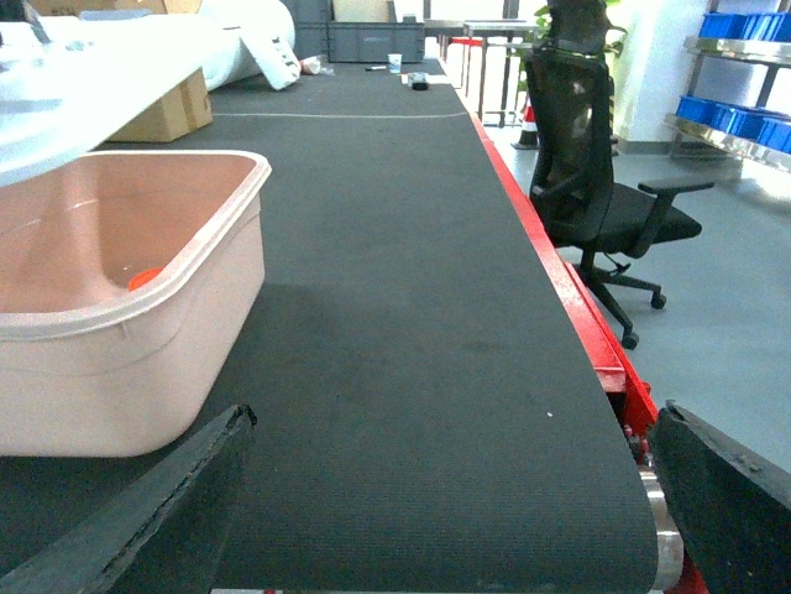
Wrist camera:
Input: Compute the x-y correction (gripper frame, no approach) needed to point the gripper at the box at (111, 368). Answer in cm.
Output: Left by 18.3 cm, down by 10.5 cm
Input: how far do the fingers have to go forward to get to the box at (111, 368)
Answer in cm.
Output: Approximately 15.5 cm
